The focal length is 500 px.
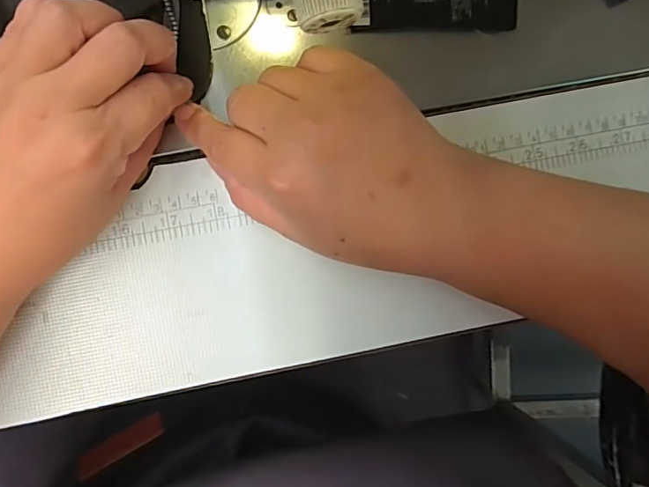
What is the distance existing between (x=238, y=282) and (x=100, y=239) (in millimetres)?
77

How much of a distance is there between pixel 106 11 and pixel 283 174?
4.03 inches

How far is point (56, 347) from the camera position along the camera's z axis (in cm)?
25.1

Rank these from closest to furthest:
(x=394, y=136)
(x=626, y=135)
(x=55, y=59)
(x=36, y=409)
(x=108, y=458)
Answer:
1. (x=55, y=59)
2. (x=394, y=136)
3. (x=36, y=409)
4. (x=626, y=135)
5. (x=108, y=458)

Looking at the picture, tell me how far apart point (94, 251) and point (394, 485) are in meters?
0.18

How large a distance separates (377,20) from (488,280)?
144 mm

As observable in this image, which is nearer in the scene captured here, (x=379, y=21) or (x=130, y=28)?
(x=130, y=28)

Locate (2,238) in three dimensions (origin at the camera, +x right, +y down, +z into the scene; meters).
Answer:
(-0.129, -0.001, 0.184)

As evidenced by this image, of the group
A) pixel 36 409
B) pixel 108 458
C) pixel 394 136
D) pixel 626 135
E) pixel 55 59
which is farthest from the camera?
pixel 108 458

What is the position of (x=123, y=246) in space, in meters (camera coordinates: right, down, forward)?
(-0.107, 0.001, 0.254)

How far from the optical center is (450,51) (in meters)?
0.28

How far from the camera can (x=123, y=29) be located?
18.4 centimetres

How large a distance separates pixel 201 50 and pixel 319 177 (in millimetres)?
109

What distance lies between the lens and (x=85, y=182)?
189mm

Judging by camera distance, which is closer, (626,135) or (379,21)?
(379,21)

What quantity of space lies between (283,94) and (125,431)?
0.32 m

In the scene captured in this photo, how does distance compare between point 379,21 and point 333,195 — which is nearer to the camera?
point 333,195

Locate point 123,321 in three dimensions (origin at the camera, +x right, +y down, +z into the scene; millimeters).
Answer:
(-107, 41, 260)

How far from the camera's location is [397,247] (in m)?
0.23

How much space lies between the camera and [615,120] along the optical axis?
0.30m

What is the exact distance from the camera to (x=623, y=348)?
260 mm

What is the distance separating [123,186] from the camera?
22.3cm

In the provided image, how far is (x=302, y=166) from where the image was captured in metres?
0.20
